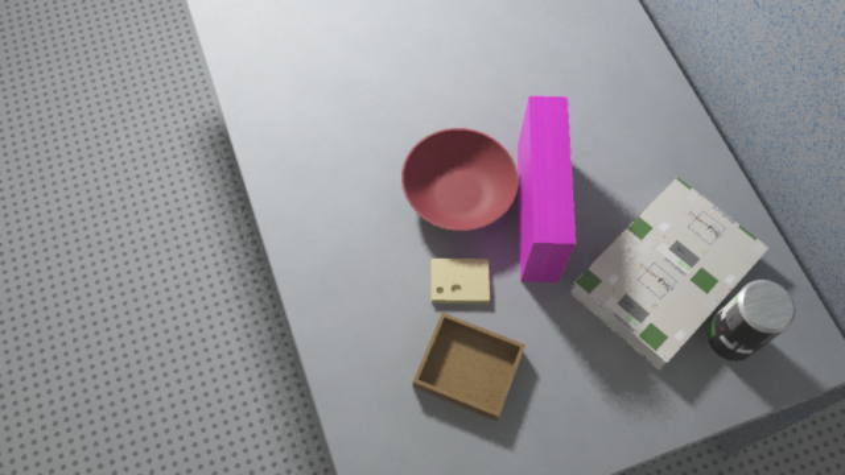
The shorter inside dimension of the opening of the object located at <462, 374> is 0.088 m.
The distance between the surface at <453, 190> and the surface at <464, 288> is 0.149 m.
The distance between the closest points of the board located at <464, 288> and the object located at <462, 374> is 0.022 m.
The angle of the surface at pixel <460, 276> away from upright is 90 degrees.
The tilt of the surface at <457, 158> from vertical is 55 degrees.
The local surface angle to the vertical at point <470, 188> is 90 degrees.
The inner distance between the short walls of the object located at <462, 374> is 0.103 m.
